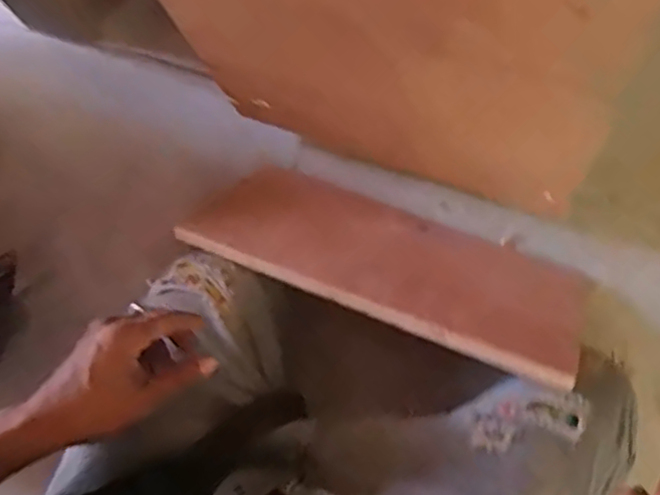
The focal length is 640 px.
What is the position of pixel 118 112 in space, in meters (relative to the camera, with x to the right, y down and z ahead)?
(-0.343, -0.231, 1.115)

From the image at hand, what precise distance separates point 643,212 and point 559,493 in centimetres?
37.9

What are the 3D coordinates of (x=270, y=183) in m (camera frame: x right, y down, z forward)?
(-0.067, -0.083, 0.802)

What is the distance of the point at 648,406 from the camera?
0.67 m

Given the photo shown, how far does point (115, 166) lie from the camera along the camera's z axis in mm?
1143

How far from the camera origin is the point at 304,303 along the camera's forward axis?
2.322ft

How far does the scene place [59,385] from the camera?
50.8 centimetres

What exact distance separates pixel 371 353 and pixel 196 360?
238 mm

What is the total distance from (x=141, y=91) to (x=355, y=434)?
762 mm

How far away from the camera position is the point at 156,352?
0.61m

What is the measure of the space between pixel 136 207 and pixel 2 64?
293mm

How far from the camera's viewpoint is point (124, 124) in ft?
3.70

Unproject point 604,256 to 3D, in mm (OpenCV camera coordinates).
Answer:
(337, 11, 738)

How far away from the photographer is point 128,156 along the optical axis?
3.752 ft

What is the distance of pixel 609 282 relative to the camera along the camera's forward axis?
730 mm

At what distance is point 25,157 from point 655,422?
1.01m

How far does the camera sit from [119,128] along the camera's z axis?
1.13 meters

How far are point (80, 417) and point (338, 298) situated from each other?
24.0 centimetres
